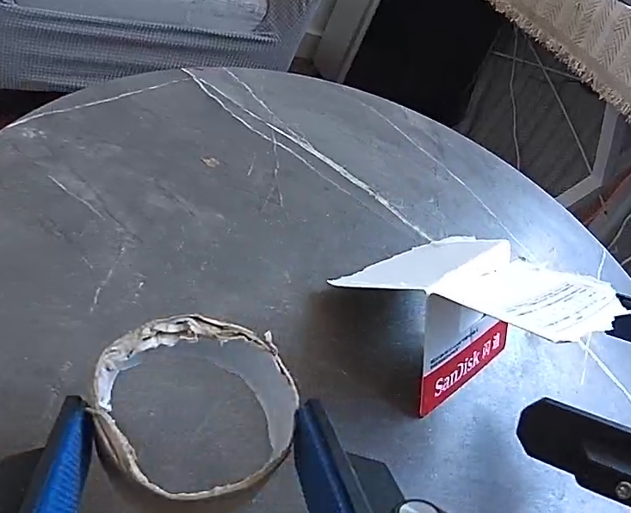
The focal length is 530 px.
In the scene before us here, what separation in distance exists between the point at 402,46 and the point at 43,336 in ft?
5.04

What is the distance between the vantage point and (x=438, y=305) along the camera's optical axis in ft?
0.60

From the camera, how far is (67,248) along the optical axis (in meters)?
0.17

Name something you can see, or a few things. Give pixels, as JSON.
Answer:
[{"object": "cardboard ring", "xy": [197, 409]}]

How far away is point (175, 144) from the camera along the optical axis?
0.24m

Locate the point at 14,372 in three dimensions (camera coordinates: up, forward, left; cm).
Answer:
(-3.4, 13.4, 8.7)

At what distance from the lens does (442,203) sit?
30.6cm

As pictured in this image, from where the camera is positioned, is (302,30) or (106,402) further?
(302,30)

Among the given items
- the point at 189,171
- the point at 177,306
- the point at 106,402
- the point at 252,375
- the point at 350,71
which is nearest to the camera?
the point at 106,402

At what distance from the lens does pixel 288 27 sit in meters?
0.99

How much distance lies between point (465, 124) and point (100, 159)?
66.23 inches

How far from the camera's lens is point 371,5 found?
1.39 m

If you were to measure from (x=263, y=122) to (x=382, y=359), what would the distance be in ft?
0.49

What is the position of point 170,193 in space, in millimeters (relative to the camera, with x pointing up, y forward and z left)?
(27, 215, 60)

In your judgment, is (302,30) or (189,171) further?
(302,30)

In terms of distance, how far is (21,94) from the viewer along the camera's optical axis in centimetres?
101.9

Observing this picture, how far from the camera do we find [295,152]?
0.903 ft

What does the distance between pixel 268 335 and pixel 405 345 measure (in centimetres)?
6.0
